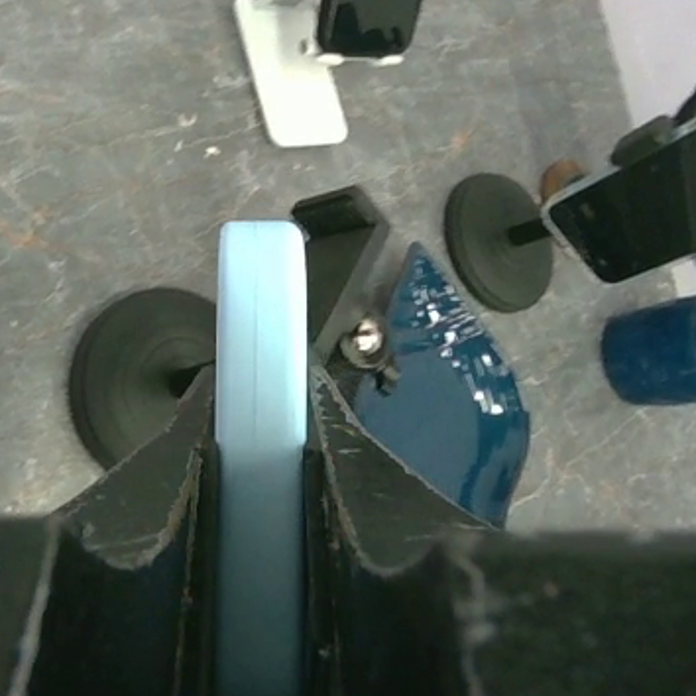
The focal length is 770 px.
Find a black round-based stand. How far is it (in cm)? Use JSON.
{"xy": [148, 345], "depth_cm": 41.7}
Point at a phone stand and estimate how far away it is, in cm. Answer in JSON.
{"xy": [496, 234], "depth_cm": 59.0}
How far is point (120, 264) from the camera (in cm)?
43.4
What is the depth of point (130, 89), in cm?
46.2
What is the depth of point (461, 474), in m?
0.515
